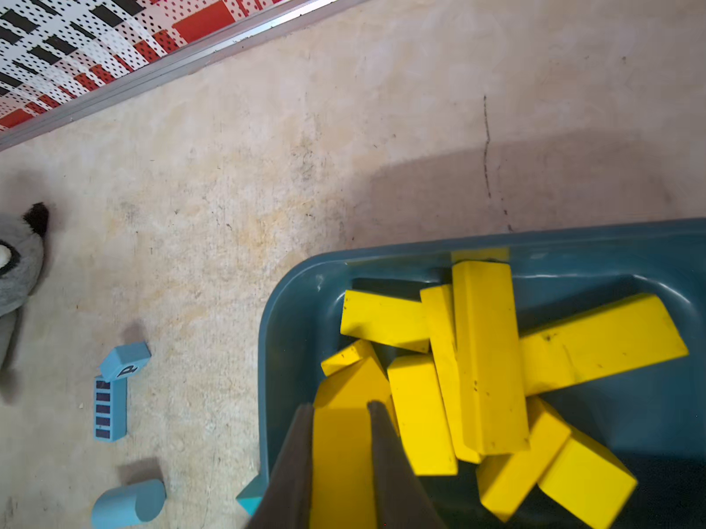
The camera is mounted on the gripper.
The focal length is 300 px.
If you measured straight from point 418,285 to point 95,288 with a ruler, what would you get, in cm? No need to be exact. around 35 centimetres
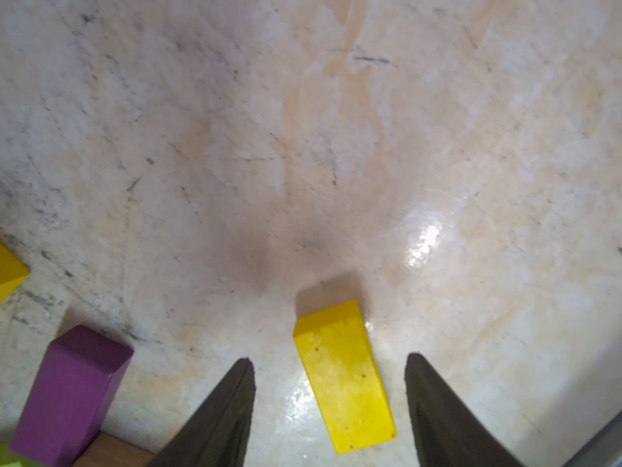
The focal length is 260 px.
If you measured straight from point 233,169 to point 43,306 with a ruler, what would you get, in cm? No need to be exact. around 11 centimetres
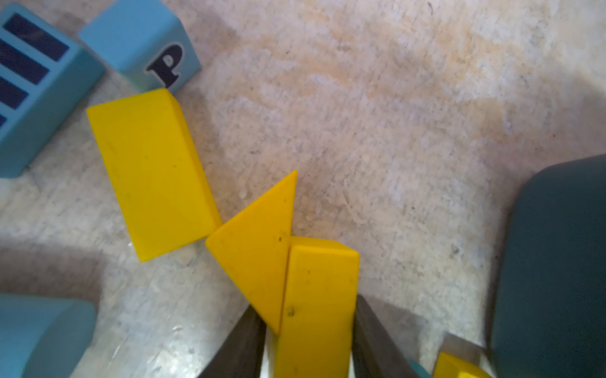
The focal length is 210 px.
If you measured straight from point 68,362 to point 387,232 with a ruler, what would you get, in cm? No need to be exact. around 14 centimetres
